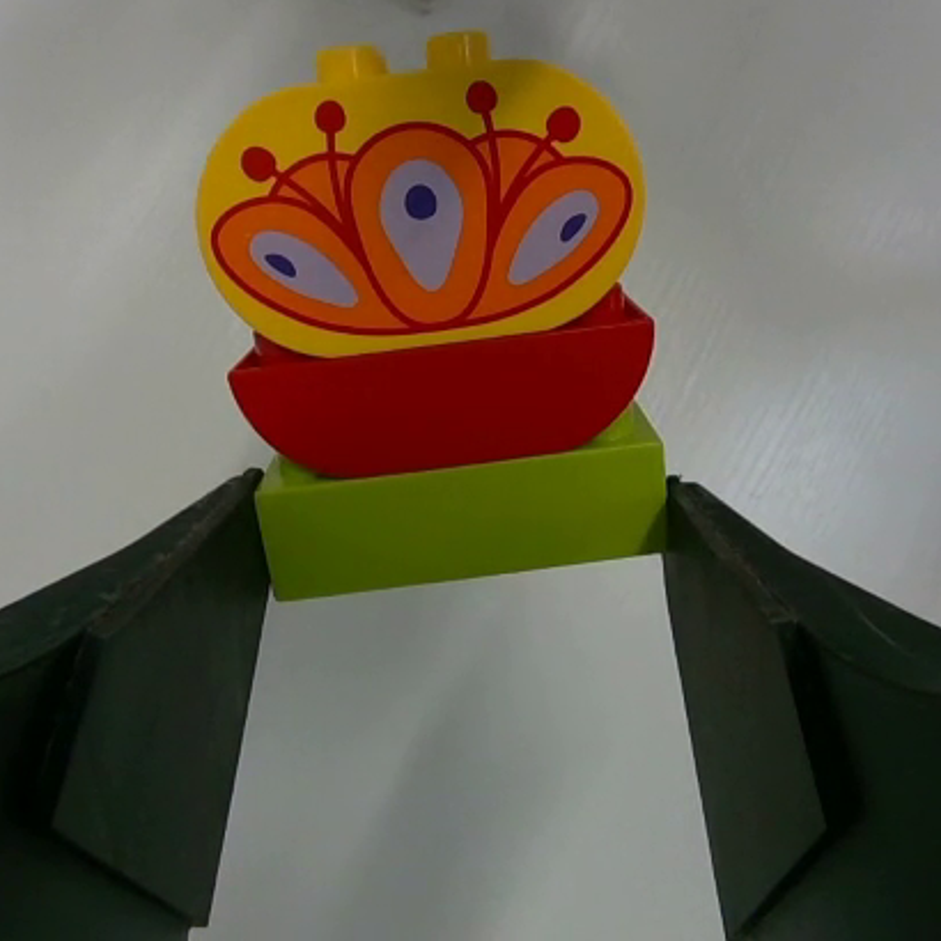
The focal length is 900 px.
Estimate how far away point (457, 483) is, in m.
0.14
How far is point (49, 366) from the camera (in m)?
0.28
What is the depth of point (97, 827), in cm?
8.4
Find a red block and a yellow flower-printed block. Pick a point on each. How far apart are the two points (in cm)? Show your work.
Red block: at (444, 398), depth ≈ 13.4 cm
Yellow flower-printed block: at (423, 219), depth ≈ 12.3 cm
Offset across the image ≈ 2.5 cm
Depth offset = 13.4 − 12.3 = 1.1 cm
Straight-line distance = √(offset across the image² + depth offset²) = √(2.5² + 1.1²) = 2.7 cm
